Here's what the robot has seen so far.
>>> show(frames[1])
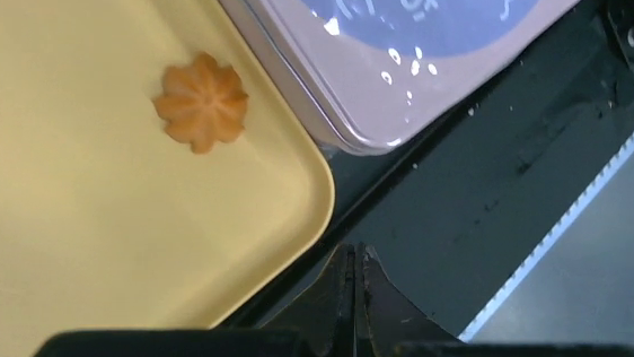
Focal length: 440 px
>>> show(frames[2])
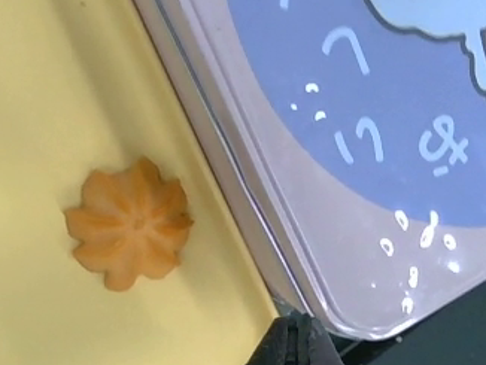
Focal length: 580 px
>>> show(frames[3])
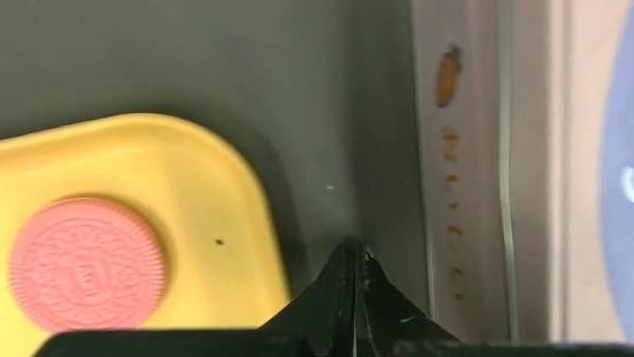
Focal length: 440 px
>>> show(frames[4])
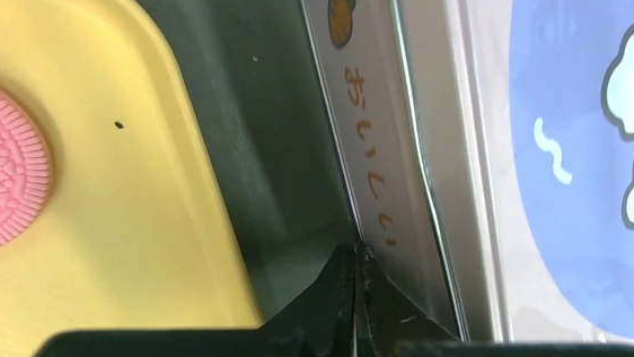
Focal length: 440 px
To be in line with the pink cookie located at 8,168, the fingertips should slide 83 millimeters to the left.
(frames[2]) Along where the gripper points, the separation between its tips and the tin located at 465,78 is 77 millimeters.
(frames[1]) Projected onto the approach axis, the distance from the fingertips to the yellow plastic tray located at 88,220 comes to 38 millimeters.
